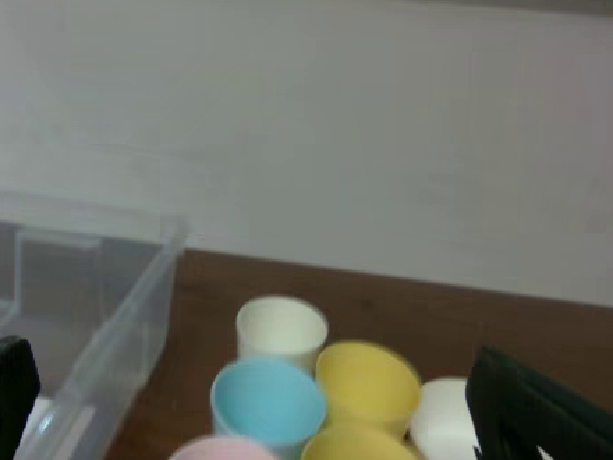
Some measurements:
how much distance between gripper fingers and the white cup @ (282, 325)
1. 36.0 in
2. 12.8 in
3. 7.6 in
4. 21.5 in
-> 2
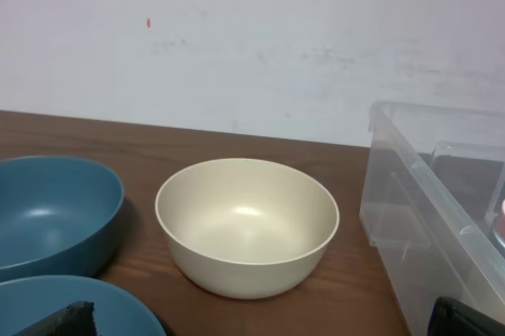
how much distance between gripper fingers and the cream bowl @ (247, 214)
1. 7.0 in
2. 20.6 in
3. 12.0 in
4. 4.1 in
-> 3
